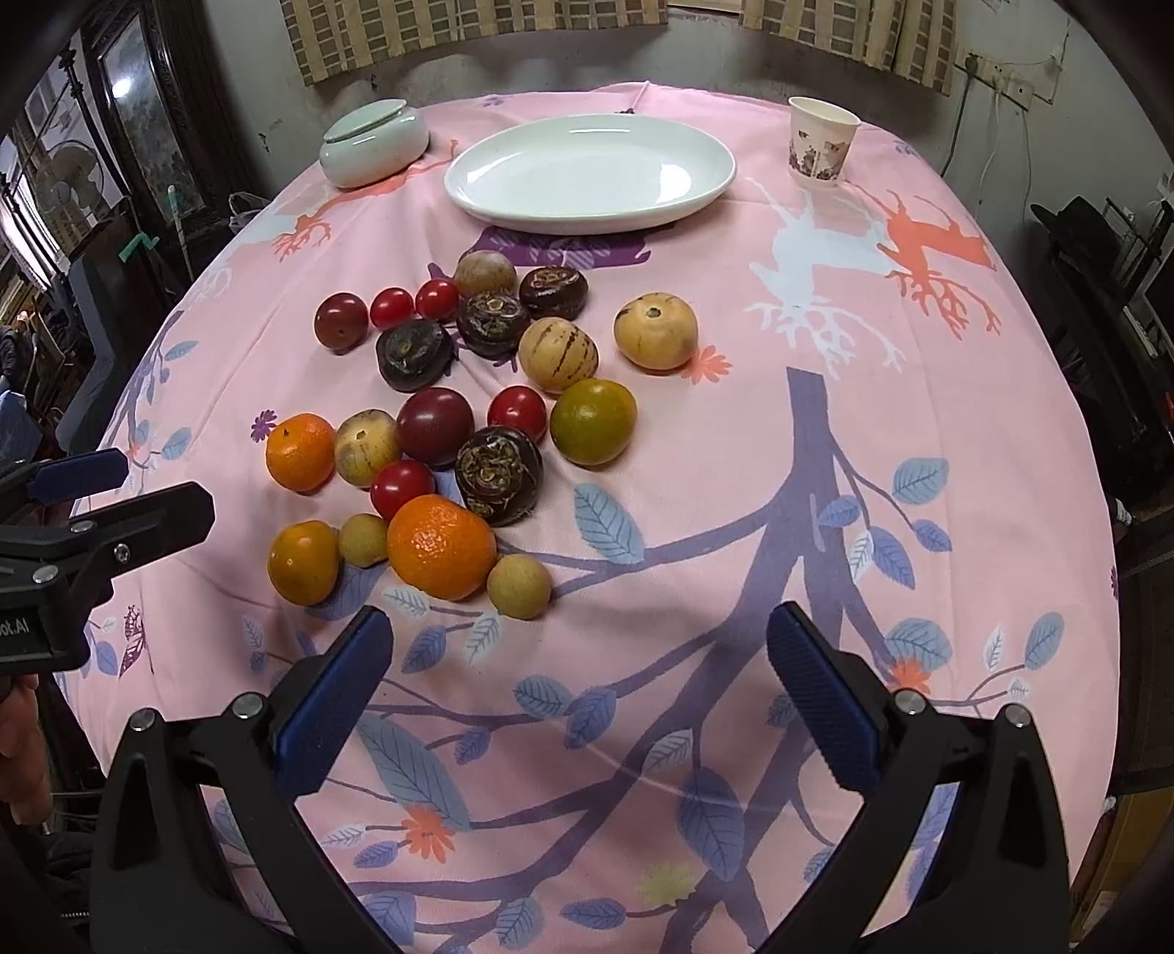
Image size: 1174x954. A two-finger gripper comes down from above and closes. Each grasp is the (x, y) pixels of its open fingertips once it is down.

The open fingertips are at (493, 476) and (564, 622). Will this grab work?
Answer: No

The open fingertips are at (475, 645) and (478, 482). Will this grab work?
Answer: No

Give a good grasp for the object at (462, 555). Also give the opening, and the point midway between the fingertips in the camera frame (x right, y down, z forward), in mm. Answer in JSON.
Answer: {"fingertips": [[420, 608], [495, 517]], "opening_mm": 54, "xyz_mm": [-55, 37, 192]}

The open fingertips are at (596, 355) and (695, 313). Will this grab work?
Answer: Yes

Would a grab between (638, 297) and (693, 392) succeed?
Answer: Yes

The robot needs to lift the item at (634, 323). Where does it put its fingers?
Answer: [[595, 337], [712, 349]]

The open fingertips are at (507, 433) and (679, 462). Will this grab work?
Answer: No

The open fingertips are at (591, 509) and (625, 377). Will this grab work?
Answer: Yes

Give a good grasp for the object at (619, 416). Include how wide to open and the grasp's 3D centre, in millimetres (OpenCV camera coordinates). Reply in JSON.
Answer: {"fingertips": [[548, 387], [643, 486]], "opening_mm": 74, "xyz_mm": [5, -23, 218]}

